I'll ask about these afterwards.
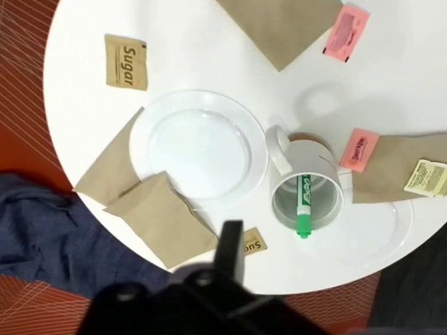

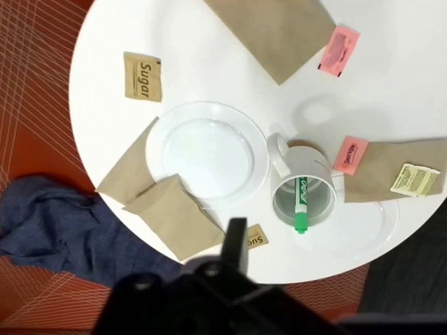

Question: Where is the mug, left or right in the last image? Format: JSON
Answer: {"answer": "right"}

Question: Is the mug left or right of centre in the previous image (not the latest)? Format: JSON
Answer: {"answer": "right"}

